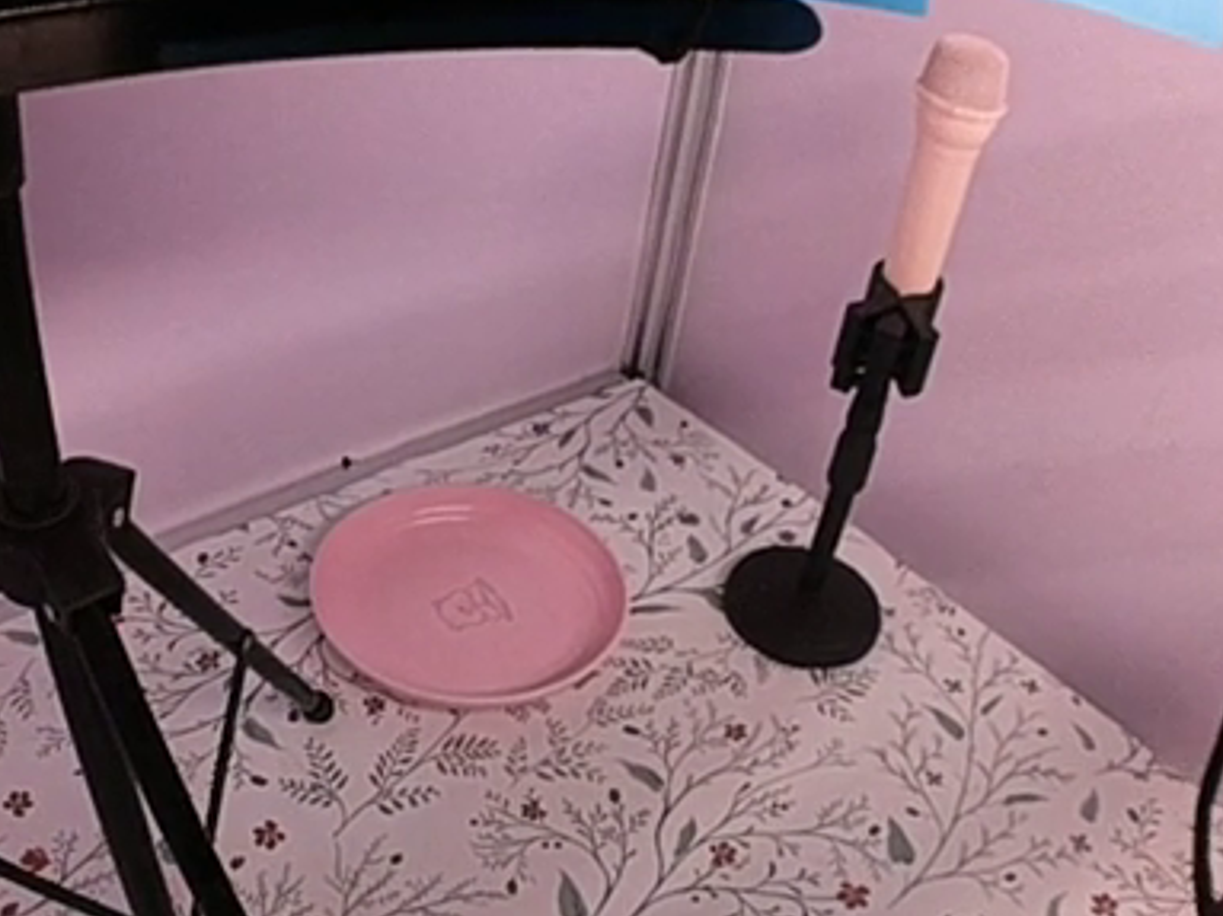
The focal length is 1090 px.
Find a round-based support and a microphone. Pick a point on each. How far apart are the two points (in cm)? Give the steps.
Round-based support: pixel (828, 627), depth ~ 71.1 cm
Microphone: pixel (962, 84), depth ~ 49.4 cm
Difference in the image plane ~ 28.8 cm
Depth difference = 71.1 - 49.4 = 21.7 cm
Distance = sqrt(difference in the image plane**2 + depth difference**2) = sqrt(28.8**2 + 21.7**2) = 36.1 cm
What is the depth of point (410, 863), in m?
0.543
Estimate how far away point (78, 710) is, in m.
0.335
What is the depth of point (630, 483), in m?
0.820
